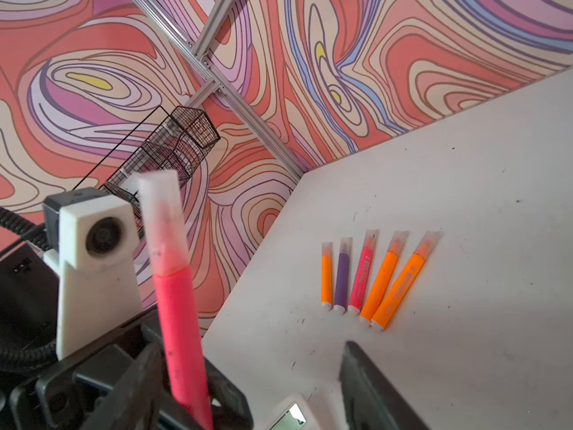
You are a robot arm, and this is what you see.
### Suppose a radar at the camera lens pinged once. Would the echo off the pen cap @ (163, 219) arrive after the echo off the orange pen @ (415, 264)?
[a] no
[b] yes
[a] no

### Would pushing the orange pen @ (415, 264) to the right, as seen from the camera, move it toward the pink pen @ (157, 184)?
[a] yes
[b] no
[b] no

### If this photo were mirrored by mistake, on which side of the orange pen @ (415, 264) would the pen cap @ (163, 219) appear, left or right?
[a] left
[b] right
[b] right

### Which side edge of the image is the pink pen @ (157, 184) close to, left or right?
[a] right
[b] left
[b] left

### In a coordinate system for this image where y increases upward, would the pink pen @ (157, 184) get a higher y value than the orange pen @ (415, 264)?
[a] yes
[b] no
[a] yes

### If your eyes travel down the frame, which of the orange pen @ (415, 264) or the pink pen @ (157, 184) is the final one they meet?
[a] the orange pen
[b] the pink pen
[a] the orange pen

